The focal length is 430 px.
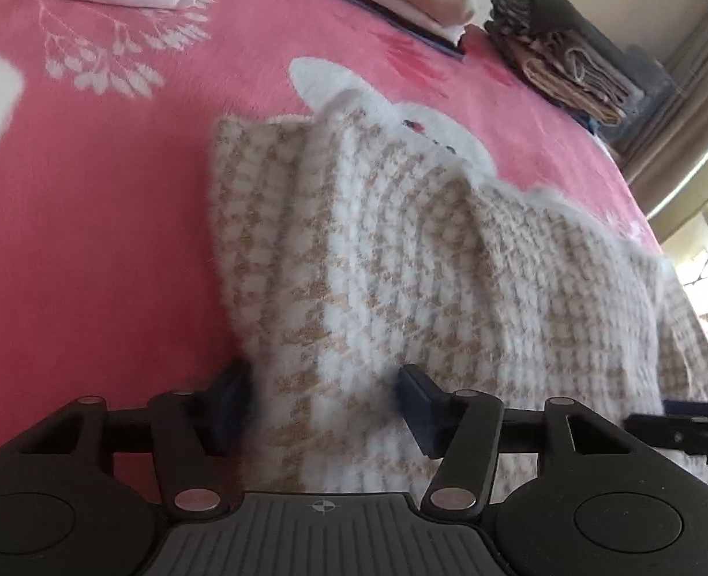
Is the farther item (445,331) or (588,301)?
(588,301)

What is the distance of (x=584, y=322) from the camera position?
0.205 metres

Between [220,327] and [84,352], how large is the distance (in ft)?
0.164

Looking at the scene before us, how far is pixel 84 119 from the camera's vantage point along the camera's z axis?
0.164 meters

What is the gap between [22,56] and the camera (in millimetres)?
160

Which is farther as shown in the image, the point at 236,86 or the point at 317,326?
the point at 236,86

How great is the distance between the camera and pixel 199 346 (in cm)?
14.3

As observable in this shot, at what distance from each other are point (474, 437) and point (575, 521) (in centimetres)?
3.0

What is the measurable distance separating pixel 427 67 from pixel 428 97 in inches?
3.05

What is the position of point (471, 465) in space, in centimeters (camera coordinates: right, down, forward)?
(2.2, 3.2, 7.2)

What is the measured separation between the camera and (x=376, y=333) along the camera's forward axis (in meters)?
0.139

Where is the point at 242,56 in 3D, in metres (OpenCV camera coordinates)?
(-0.074, -0.157, 0.256)

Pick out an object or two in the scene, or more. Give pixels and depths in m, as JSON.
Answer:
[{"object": "pink blanket", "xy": [92, 239], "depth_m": 0.141}, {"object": "houndstooth sweater", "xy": [428, 286], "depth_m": 0.166}]

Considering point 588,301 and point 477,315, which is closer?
point 477,315

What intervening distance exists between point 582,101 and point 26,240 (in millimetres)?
731

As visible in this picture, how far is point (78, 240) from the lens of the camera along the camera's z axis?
137 mm

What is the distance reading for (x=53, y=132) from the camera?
0.152 m

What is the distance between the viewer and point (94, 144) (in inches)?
6.36
